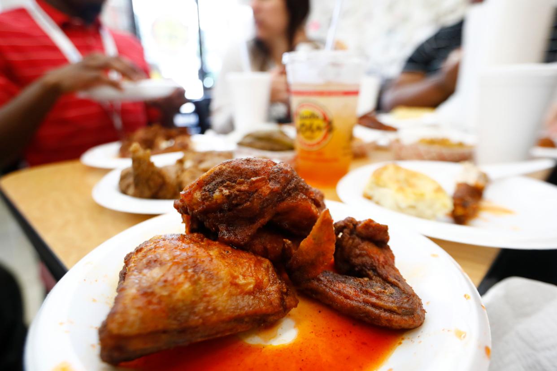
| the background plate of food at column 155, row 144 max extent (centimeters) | 24.3 |
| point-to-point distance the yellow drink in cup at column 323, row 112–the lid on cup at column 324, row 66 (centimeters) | 4.6 |
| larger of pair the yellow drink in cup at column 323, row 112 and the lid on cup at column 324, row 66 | yellow drink in cup |
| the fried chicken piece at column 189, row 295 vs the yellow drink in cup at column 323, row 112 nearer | fried chicken piece |
